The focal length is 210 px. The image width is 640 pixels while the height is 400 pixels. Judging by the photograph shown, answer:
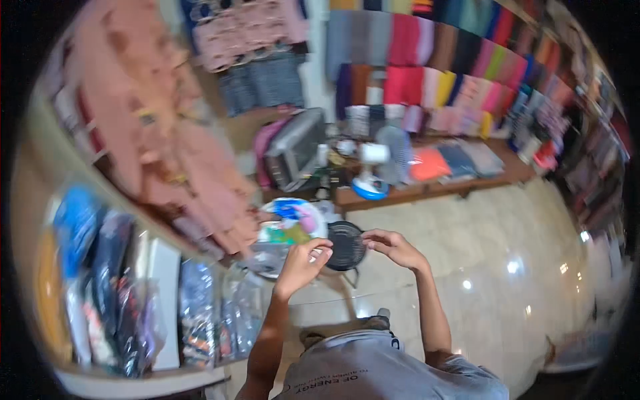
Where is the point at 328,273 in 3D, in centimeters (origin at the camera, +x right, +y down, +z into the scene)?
(2.8, 50.2, 150.8)

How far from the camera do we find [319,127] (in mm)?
1205

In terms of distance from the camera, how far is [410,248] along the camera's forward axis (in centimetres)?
39.4

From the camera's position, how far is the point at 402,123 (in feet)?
4.487

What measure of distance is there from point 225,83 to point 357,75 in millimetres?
797

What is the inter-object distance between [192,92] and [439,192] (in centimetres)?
182.1

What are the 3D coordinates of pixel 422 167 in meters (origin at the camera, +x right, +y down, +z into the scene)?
(0.750, -0.313, 1.435)

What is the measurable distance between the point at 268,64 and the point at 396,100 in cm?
90.5

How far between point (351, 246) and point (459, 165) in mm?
1149

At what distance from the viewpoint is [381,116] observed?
1.350 metres

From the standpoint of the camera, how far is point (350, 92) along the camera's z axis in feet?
4.047

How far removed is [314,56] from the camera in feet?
2.886

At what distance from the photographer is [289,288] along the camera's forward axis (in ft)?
1.123

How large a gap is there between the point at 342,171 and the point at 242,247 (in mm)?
855

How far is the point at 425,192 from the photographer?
1.563 metres

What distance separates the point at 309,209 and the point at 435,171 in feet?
3.451

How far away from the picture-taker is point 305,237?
1008mm

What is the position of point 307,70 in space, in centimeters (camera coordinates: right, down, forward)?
(-9.1, -72.4, 90.3)
